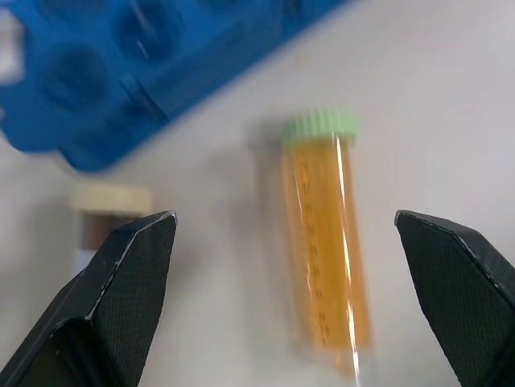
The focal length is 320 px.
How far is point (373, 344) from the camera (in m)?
0.149
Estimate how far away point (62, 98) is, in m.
0.128
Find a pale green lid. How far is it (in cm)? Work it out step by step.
Position in the image: (324, 122)
Endpoints: (284, 127), (356, 123)
Apparent size = √((356 - 284)² + (127 - 123)²) = 72 px
True size ≈ 3.2 cm
Distance = focal length · true size / apparent size = 320 · 3.2 / 72 = 14.2 cm
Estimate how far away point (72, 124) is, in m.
0.130
